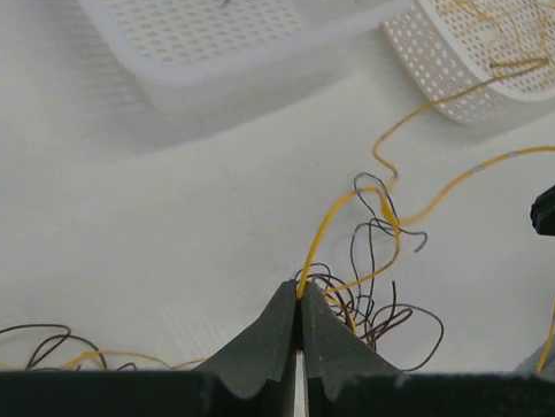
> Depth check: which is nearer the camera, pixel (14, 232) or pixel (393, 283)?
pixel (14, 232)
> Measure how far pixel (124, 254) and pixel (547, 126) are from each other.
about 19.7 inches
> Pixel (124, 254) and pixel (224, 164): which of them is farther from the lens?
pixel (224, 164)
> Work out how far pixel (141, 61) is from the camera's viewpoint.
about 11.6 inches
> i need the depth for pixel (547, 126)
about 21.0 inches
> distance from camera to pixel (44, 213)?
about 13.5 inches
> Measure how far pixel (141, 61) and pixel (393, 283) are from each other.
about 10.6 inches
